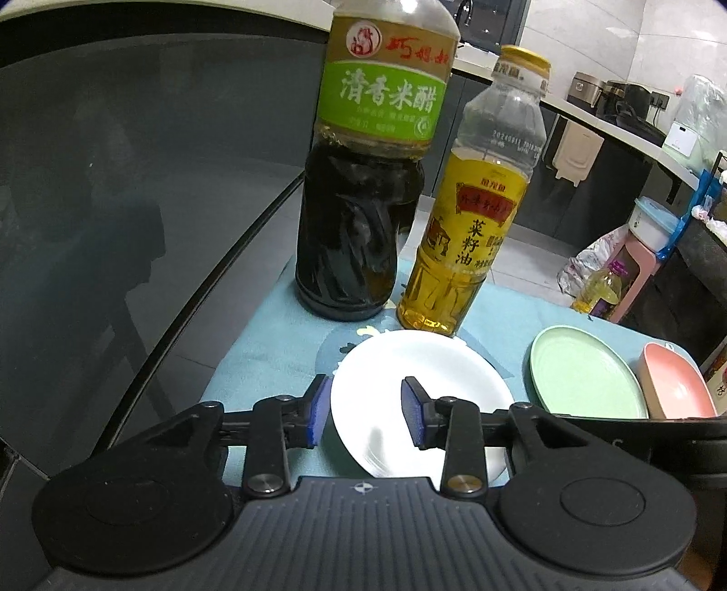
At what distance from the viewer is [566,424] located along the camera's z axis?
80 mm

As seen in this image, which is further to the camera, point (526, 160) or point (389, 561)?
point (526, 160)

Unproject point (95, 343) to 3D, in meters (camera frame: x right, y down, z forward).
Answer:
(-0.215, 0.031, 0.211)

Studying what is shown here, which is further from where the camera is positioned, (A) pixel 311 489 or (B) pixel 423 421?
(B) pixel 423 421

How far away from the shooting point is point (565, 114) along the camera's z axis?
113.8 centimetres

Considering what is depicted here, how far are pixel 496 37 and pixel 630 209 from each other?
4.021 ft

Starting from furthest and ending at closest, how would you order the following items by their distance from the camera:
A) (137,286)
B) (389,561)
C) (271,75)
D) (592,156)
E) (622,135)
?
(592,156) → (622,135) → (271,75) → (137,286) → (389,561)

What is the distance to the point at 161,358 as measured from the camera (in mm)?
325

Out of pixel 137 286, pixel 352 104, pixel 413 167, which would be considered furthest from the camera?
pixel 137 286

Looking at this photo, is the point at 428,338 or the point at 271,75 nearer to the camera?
the point at 428,338

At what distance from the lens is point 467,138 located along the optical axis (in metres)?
0.177

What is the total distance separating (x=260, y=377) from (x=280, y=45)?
43.8 cm

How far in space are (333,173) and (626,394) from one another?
32.5 centimetres

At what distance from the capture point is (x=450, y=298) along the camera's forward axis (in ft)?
0.784

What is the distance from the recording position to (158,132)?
0.220 meters

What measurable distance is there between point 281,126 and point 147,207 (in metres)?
0.332

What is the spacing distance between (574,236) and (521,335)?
159.3 centimetres

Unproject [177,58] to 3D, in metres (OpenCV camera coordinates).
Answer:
(-0.154, -0.204, 0.195)

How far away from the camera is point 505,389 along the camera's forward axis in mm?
186

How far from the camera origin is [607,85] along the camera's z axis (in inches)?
42.70

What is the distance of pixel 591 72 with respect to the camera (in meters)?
1.332

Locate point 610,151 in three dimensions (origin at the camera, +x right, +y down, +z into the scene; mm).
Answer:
(1148, -716, 1155)

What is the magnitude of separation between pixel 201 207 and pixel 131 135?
0.157 meters
